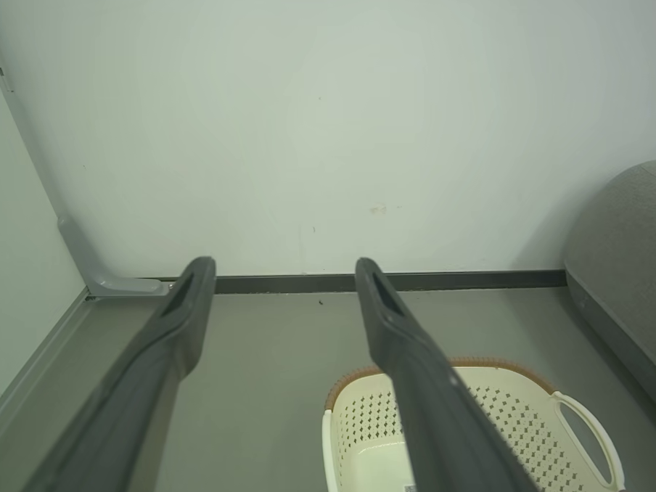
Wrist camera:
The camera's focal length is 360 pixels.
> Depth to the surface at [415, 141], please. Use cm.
64.9 centimeters
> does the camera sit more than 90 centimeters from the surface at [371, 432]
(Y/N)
N
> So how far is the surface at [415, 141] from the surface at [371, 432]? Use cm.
48.6 centimeters
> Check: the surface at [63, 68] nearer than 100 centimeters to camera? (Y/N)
Y
